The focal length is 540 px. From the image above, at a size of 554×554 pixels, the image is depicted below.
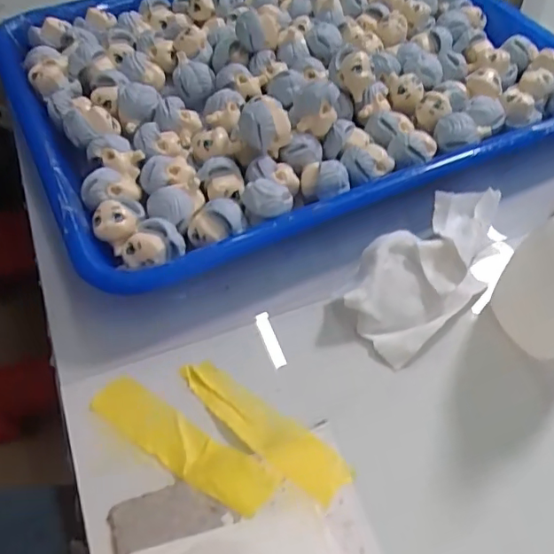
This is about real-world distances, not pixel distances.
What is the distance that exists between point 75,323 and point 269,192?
0.347 feet

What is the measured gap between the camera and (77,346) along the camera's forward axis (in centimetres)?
24.4

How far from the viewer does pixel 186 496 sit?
203mm

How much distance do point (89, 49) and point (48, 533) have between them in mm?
296

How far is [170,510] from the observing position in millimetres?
200

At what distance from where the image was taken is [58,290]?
256 millimetres

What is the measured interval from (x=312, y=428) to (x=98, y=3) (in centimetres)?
33.9

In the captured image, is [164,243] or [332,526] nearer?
[332,526]

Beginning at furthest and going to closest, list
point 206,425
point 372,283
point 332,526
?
point 372,283 > point 206,425 > point 332,526

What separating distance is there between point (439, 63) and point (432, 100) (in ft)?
0.144

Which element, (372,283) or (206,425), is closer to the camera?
(206,425)

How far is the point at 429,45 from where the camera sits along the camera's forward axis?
354 millimetres

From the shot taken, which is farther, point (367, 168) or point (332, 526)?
point (367, 168)

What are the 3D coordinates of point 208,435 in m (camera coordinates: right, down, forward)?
(-0.028, 0.065, 0.219)

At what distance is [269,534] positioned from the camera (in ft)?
0.628

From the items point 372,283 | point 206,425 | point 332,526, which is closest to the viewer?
point 332,526

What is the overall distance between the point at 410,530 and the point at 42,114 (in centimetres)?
28.6

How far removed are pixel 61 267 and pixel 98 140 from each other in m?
0.073

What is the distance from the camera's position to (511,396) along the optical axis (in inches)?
9.11

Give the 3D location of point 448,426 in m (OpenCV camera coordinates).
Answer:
(0.073, 0.063, 0.224)

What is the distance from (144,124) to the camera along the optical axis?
11.63 inches

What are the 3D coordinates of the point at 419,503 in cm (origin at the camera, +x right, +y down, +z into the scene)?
(5.5, 8.8, 20.5)

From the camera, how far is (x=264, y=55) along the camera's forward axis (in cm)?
33.5
